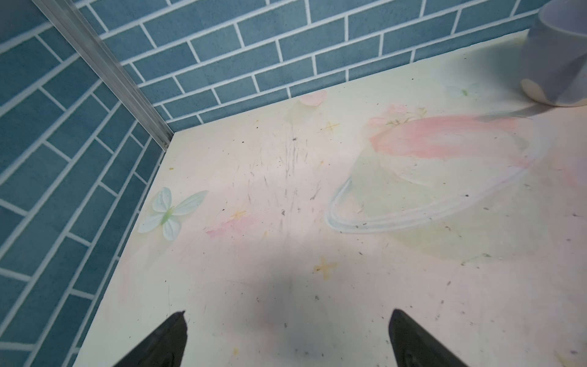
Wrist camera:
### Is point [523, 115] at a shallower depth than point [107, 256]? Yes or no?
Yes

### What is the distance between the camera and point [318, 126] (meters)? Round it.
0.34

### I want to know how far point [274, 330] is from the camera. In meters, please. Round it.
0.19

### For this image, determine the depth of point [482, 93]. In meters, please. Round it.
0.29

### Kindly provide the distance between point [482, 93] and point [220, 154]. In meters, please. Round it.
0.41

